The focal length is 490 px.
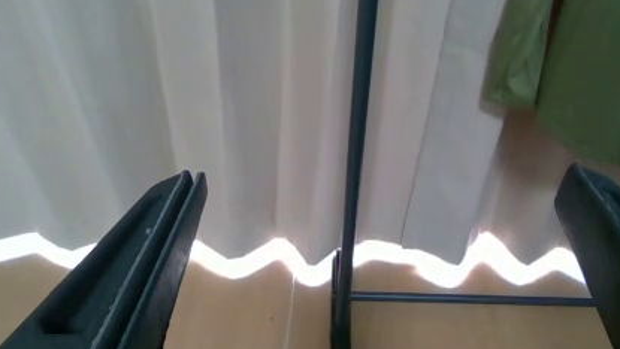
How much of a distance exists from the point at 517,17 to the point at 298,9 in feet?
0.96

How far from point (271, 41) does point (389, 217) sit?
16.68 inches

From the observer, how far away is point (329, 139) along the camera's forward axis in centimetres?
79.8

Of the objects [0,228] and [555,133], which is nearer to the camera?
[555,133]

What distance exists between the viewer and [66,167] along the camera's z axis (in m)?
0.91

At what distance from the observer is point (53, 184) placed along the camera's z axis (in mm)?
934

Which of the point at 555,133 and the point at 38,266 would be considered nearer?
the point at 555,133

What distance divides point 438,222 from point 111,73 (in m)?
0.61

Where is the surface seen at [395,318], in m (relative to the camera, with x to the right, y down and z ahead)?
(0.158, 0.268, 0.879)

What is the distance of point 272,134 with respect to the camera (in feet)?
2.73

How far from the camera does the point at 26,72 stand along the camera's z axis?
0.80m

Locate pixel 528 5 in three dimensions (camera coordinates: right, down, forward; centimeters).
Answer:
(27.8, -21.6, 60.9)

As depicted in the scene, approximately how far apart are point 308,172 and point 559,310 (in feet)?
1.81

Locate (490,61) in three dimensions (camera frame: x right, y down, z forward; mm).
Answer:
(259, -162, 688)

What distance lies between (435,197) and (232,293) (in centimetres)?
42.8

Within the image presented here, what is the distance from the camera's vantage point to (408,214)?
0.93m

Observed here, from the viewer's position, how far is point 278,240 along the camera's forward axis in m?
0.99

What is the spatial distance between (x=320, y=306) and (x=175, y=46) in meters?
0.52

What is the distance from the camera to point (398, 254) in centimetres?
98.7

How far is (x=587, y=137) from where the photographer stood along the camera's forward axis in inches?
24.56
